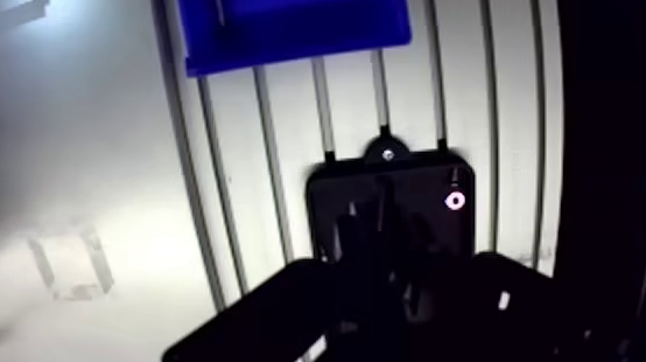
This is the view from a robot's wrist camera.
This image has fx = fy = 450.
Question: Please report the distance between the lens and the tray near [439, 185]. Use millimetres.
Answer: 389 millimeters.

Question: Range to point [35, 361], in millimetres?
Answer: 470 millimeters.

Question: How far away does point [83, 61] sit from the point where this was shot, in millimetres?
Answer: 350 millimeters.

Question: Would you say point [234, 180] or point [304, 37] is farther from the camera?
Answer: Point [234, 180].

